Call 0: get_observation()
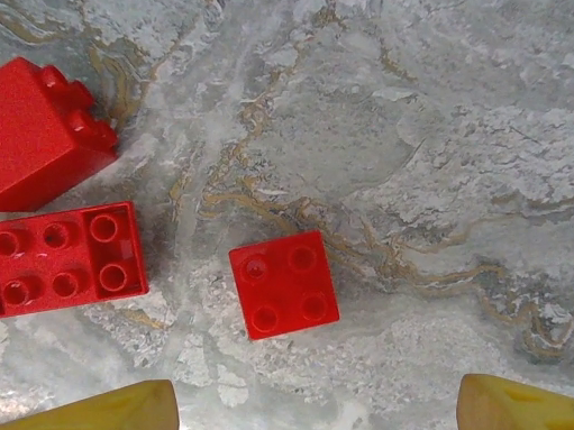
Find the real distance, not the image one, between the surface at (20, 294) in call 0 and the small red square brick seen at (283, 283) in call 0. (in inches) 3.5 in
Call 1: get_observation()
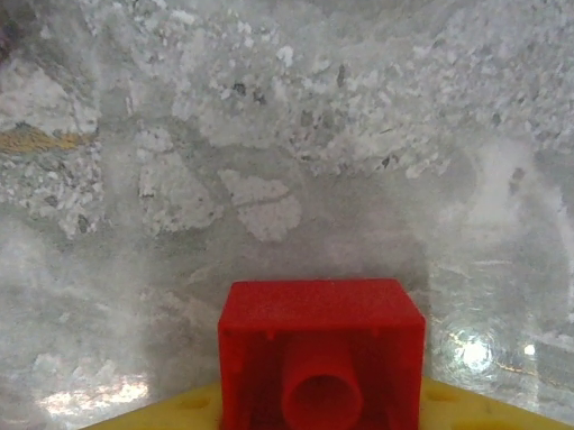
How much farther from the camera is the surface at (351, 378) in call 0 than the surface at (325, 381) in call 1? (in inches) 3.8 in
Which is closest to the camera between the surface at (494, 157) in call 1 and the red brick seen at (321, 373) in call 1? The red brick seen at (321, 373) in call 1
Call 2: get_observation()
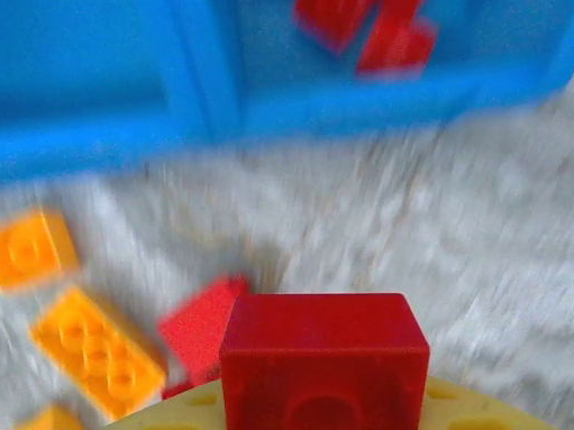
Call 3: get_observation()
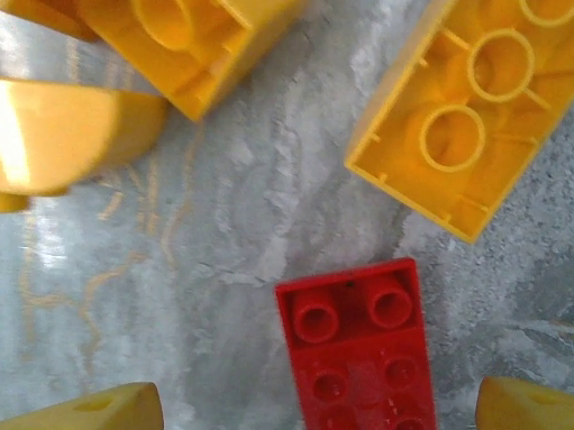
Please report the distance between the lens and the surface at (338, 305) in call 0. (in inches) 6.5 in
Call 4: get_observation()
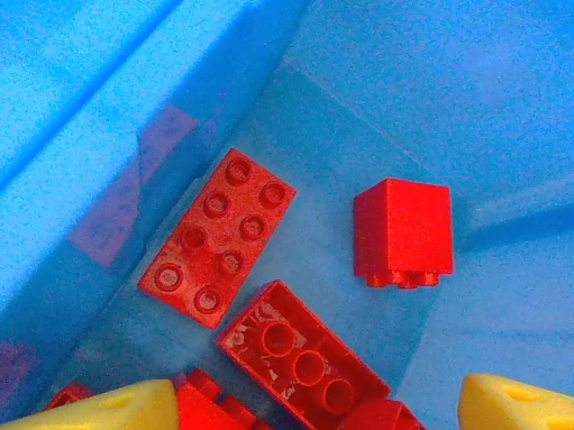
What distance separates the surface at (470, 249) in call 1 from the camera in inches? 3.4 in
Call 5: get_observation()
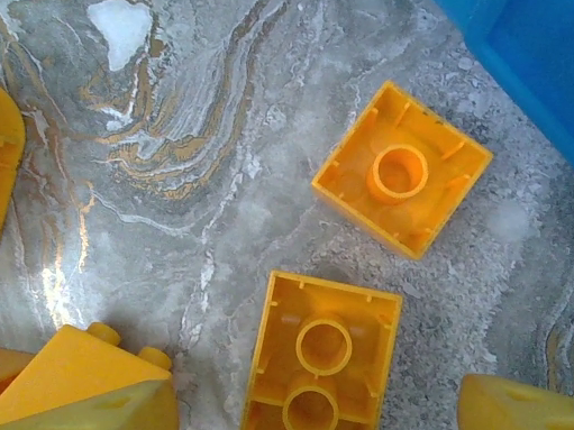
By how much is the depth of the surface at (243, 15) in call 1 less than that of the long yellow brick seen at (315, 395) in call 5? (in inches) 1.2 in
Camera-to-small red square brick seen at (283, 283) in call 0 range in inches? 5.7 in
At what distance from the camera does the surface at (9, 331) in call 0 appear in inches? 6.6 in
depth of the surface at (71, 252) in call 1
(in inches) 3.4 in
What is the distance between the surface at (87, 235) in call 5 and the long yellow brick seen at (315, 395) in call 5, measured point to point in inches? 3.1 in
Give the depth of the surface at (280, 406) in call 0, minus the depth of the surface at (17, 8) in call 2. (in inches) -3.3 in
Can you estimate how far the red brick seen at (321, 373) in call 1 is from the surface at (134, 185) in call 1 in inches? 1.9 in
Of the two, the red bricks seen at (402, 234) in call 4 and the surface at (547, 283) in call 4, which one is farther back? The red bricks seen at (402, 234) in call 4
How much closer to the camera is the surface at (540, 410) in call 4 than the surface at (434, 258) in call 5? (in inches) 2.1 in
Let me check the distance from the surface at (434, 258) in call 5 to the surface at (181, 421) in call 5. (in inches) 3.4 in
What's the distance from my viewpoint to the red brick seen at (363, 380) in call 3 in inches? 3.9 in
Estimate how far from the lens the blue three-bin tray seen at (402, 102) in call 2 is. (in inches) 7.3 in
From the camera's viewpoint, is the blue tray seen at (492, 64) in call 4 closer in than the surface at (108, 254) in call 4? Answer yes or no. No
